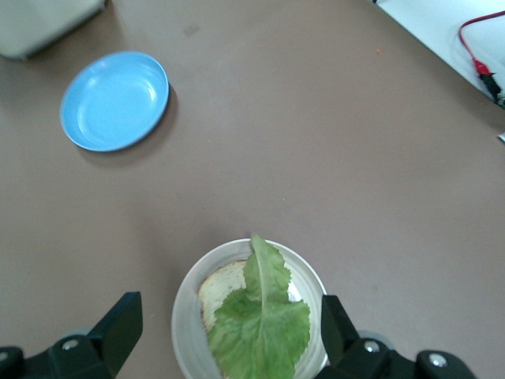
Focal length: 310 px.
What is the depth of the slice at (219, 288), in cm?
40.1
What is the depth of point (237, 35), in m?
0.560
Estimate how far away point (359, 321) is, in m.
0.376
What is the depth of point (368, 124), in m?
0.461
